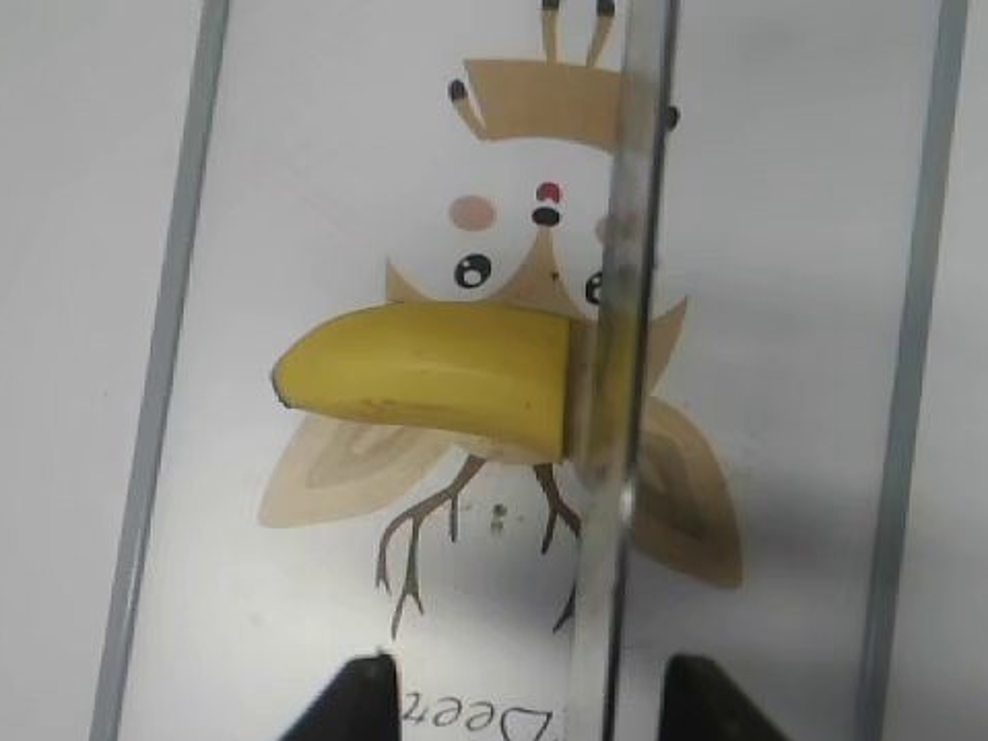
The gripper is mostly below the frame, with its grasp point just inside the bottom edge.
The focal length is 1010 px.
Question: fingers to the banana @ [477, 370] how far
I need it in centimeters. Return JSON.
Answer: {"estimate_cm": 15.0}

